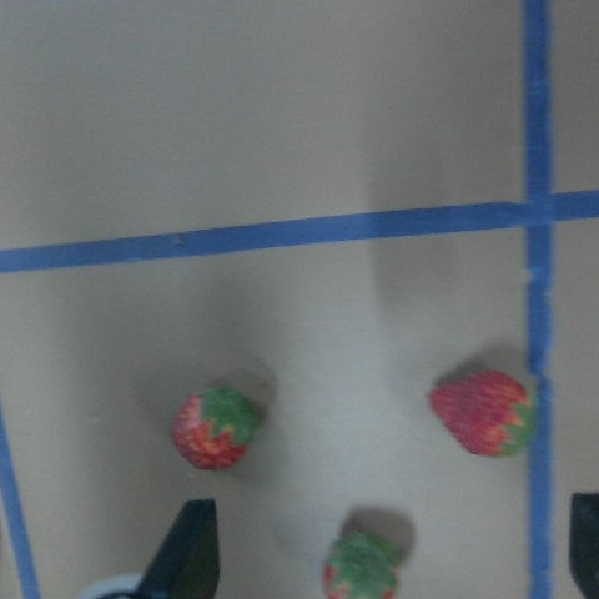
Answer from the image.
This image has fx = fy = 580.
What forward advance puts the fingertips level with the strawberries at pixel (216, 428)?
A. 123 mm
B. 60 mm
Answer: B
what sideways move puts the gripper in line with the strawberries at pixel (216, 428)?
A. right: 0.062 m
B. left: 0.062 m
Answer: B
